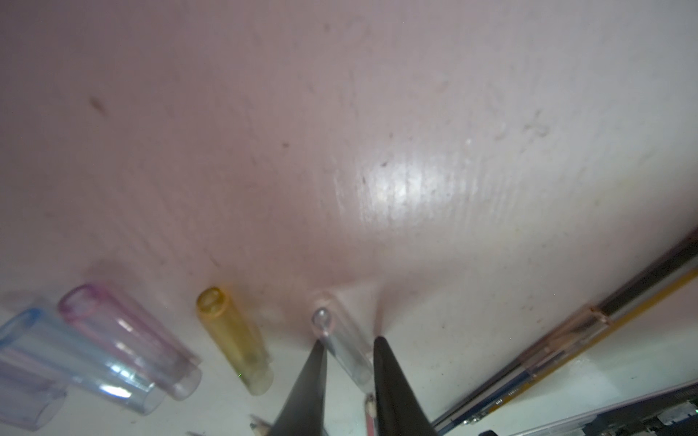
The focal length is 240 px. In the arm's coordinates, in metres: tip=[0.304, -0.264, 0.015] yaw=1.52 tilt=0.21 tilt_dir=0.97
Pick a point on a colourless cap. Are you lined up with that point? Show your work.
Colourless cap: pixel (347, 356)
Where the gripper would land: (349, 343)
Offset right in the image ≈ -0.002 m
Offset up in the image ≈ -0.008 m
Image right, in the arm's axes = (cos(yaw), sin(yaw)) = (cos(1.52), sin(1.52)) = (0.051, 0.999)
Image up, in the arm's axes = (-sin(yaw), cos(yaw)) = (-0.999, 0.051)
Move = offset right * image right + offset up * image up = -0.002 * (0.051, 0.999) + (-0.008) * (-0.999, 0.051) = (0.008, -0.002) m
New position = tip + move = (0.304, -0.264) + (0.008, -0.002) = (0.312, -0.266) m
Length of the move = sqrt(0.008^2 + (-0.002)^2) = 0.008 m
Lined up (within 0.02 m)? 0.008 < 0.02, so yes
